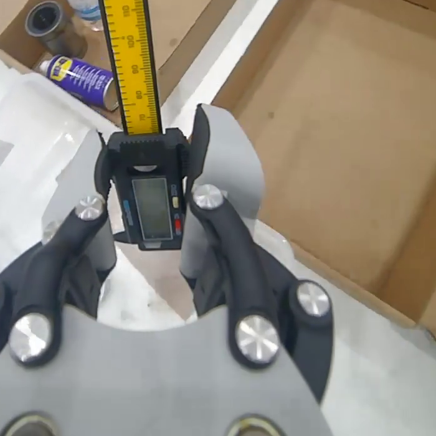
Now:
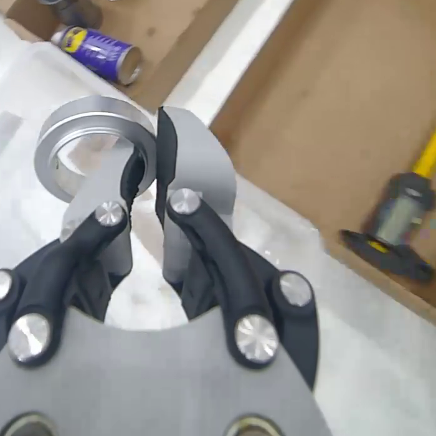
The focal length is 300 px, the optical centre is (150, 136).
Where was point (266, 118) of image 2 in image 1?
hidden
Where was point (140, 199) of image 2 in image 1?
hidden
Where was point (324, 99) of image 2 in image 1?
[290, 121]
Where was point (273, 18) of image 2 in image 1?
[243, 48]
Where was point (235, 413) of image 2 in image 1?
on the gripper
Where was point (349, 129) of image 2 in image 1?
[313, 148]
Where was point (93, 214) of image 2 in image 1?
moved
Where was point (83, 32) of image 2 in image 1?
[69, 62]
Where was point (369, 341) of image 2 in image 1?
[341, 339]
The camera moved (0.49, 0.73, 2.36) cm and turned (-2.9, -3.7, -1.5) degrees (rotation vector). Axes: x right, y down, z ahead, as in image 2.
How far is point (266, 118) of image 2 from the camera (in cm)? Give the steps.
In image 1: hidden, so can't triangulate
Depth by eye: about 29.5 cm
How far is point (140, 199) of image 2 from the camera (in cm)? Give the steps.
In image 1: hidden, so can't triangulate
Depth by eye: about 31.3 cm
